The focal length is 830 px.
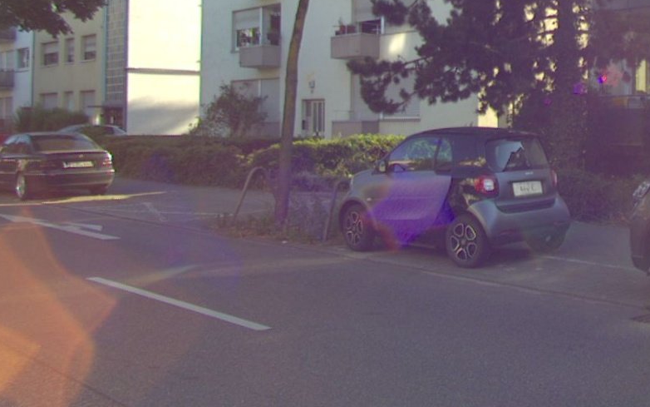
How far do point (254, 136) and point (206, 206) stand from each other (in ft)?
49.4

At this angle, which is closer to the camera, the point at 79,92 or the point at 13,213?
the point at 13,213

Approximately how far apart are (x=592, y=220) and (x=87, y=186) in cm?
1109

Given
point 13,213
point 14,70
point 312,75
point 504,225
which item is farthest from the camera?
point 14,70

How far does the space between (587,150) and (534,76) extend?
12.3ft

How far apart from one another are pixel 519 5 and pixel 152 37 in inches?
1177

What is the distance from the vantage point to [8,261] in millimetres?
10429

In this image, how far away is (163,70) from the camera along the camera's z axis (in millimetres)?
42393

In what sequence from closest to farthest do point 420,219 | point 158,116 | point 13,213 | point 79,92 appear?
point 420,219, point 13,213, point 158,116, point 79,92

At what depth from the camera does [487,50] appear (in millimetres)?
14249

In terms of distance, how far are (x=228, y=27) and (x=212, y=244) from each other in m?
24.5

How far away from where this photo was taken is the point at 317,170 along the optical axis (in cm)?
2100

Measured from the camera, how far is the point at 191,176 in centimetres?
2250

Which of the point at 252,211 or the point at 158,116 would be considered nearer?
the point at 252,211

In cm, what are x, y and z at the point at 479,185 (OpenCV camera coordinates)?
(169, -18, 908)

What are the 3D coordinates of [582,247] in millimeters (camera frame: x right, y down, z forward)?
(3404, 603, 10748)

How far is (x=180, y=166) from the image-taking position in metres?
23.3

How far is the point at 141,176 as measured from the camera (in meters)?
24.4

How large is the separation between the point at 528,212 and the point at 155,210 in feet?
31.3

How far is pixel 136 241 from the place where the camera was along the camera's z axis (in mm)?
12435

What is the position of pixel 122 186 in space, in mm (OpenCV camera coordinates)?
(-5077, -484, 23230)

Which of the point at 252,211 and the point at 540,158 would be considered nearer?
the point at 540,158

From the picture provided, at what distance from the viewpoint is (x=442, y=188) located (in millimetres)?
9486
